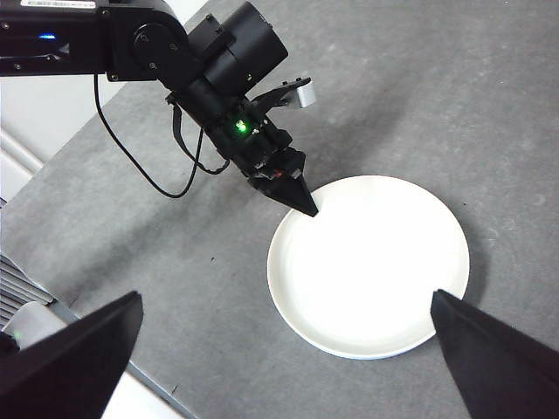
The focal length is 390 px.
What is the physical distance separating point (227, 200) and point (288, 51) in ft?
1.085

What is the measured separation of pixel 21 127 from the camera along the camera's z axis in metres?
1.273

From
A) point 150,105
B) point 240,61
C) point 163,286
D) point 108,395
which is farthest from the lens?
point 150,105

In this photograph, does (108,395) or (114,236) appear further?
(114,236)

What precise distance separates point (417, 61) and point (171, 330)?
510mm

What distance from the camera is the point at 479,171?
1.501 ft

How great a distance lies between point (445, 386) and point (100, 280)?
0.455m

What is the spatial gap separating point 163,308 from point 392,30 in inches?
21.98

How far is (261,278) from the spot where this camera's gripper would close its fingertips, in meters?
0.353

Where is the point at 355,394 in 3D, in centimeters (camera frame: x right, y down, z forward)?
(6.4, 17.5, 37.2)

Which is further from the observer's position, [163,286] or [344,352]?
[163,286]

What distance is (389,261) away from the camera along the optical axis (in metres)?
0.426

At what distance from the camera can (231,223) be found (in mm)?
533

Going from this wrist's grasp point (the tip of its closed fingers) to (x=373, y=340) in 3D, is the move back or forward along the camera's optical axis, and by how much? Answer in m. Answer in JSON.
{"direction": "forward", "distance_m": 0.262}

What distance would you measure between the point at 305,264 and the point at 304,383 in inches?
4.94

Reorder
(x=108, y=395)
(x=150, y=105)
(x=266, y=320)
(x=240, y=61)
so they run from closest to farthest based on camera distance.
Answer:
1. (x=108, y=395)
2. (x=240, y=61)
3. (x=266, y=320)
4. (x=150, y=105)

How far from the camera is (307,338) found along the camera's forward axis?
1.296 ft

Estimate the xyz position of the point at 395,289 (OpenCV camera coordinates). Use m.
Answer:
(0.113, 0.084, 0.409)

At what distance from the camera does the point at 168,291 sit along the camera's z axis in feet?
1.658

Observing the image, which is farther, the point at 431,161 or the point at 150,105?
the point at 150,105

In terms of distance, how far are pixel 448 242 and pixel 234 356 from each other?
0.256 m

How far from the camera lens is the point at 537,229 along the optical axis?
1.316 feet

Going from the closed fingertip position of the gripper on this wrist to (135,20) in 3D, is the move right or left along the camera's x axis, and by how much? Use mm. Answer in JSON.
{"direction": "left", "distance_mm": 120}

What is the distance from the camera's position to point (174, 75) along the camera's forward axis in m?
0.350

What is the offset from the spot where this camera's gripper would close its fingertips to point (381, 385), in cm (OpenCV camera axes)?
(8.7, 13.6, 24.6)

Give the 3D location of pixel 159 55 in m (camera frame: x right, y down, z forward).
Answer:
(-0.107, -0.129, 0.334)

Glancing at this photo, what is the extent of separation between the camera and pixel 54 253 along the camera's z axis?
2.022 ft
